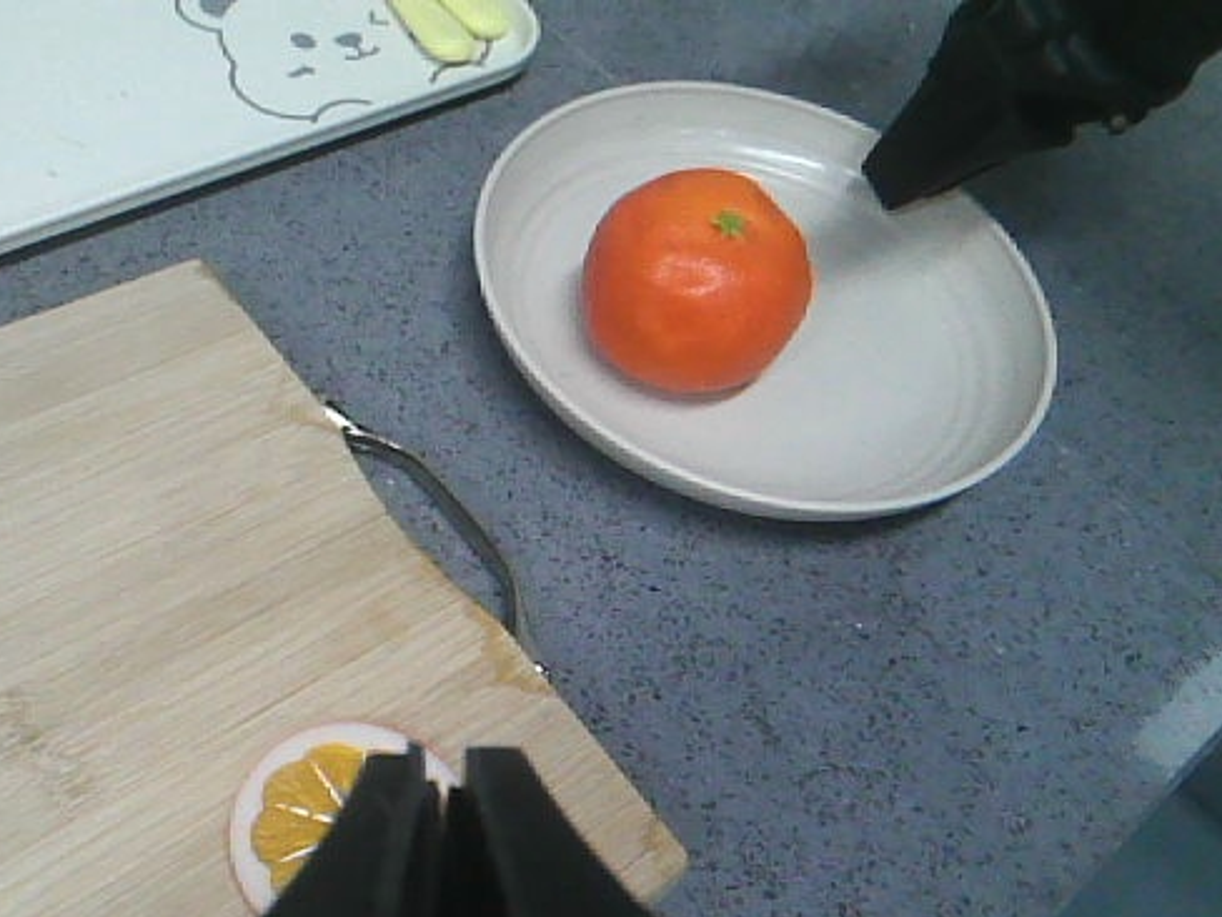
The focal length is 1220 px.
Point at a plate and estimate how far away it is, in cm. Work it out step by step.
Pixel: (910, 387)
Edges: (476, 208), (1048, 399)
Span in the image = √((1048 - 476)² + (399 - 208)²) = 603 px
Physical span ≈ 19.5 cm
Distance from the camera = focal length × physical span / span in the image = 1220 × 19.5 / 603 = 39.5 cm
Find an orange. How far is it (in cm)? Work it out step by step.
Pixel: (699, 276)
Edges: (611, 363), (774, 200)
Span in the image = √((774 - 611)² + (363 - 200)²) = 231 px
Physical span ≈ 7.1 cm
Distance from the camera = focal length × physical span / span in the image = 1220 × 7.1 / 231 = 37.5 cm
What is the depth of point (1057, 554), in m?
0.395
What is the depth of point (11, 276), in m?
0.400
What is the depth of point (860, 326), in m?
0.446
